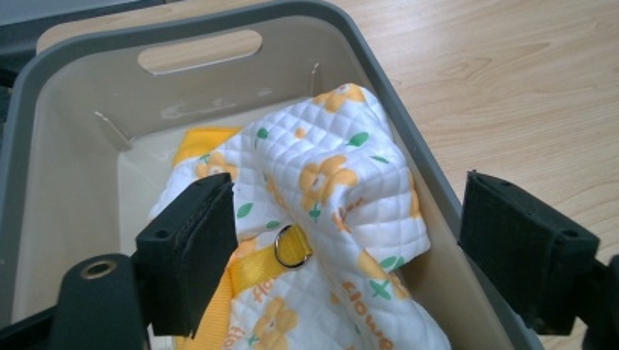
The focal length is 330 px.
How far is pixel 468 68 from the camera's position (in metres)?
0.31

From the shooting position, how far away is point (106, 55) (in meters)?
0.21

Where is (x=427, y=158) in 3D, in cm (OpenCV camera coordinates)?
(5.7, -0.8, 15.8)

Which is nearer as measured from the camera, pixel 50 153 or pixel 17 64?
pixel 50 153

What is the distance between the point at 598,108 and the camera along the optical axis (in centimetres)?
28.6

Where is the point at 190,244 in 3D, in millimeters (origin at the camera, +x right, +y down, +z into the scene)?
(-26, 15, 72)

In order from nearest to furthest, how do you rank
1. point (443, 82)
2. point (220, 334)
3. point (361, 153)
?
point (361, 153) < point (220, 334) < point (443, 82)

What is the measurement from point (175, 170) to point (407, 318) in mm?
174

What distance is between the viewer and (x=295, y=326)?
6.14 inches

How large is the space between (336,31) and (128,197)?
188mm

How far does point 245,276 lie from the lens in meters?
0.19

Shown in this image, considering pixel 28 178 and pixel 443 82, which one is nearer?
pixel 28 178

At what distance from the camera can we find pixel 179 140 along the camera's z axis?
26.5 centimetres

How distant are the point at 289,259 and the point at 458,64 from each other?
0.26 m

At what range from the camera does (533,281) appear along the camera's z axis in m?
0.07

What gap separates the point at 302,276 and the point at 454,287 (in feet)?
0.24

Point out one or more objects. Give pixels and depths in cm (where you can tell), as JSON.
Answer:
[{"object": "cloth", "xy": [349, 246], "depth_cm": 11.5}, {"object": "metal D-ring", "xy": [293, 247]}]

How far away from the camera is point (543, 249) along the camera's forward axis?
68 mm
